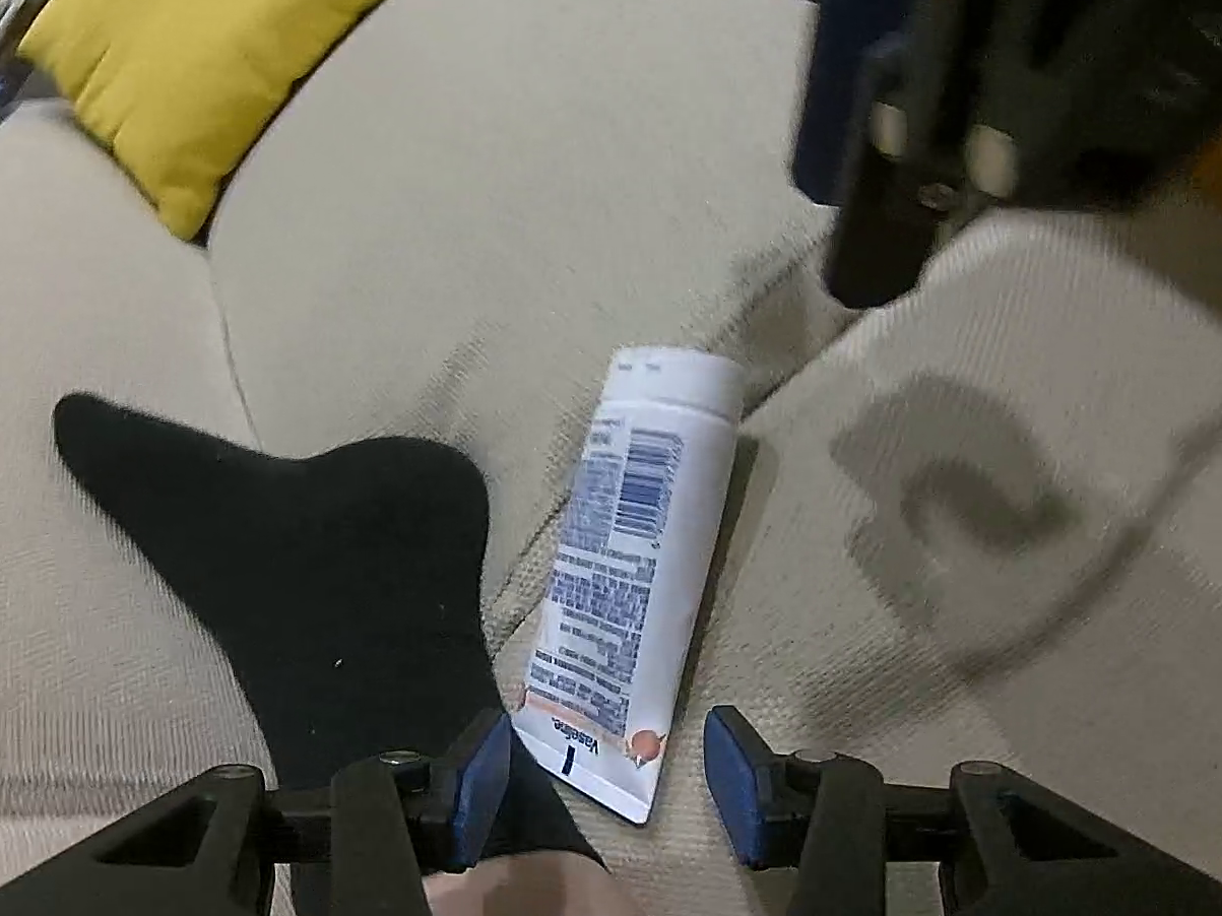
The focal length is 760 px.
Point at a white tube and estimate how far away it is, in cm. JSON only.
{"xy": [593, 717], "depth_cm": 18.3}
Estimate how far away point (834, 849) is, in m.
0.077
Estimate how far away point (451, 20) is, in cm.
38.0
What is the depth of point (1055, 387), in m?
0.156
